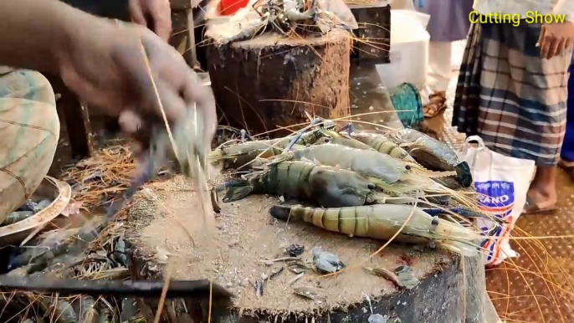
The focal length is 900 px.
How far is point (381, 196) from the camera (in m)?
1.69
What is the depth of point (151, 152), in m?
1.50
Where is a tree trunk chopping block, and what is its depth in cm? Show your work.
Location: (281, 79)
Edges: (212, 86), (348, 73)
Size in pixels = sqrt((348 - 212)^2 + (86 - 73)^2) = 137 px
Physical size ≈ 37.0 cm
Depth = focal length * physical size / size in pixels = 900 * 37.0 / 137 = 243.1 cm
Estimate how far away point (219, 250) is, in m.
1.67
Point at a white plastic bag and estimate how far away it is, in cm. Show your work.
Location: (499, 194)
Edges: (477, 135), (504, 259)
Size in pixels = sqrt((504 - 477)^2 + (259 - 135)^2) = 127 px
Physical size ≈ 33.4 cm
Depth = focal length * physical size / size in pixels = 900 * 33.4 / 127 = 236.7 cm
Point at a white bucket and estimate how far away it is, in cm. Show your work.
Location: (407, 50)
Edges: (402, 83), (412, 11)
Size in pixels = sqrt((412 - 402)^2 + (83 - 11)^2) = 73 px
Physical size ≈ 26.2 cm
Depth = focal length * physical size / size in pixels = 900 * 26.2 / 73 = 323.0 cm
